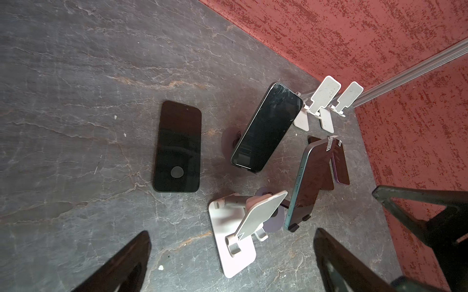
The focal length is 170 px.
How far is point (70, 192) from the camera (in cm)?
19.8
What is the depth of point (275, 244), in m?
0.325
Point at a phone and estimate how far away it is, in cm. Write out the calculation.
Location: (280, 106)
Opposite edges: (244, 168), (290, 90)
Size in pixels = sqrt((290 - 244)**2 + (168 - 90)**2) = 91 px
True size ~ 14.4 cm
Distance = focal length * true size / size in pixels = 170 * 14.4 / 91 = 26.9 cm
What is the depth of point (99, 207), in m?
0.208
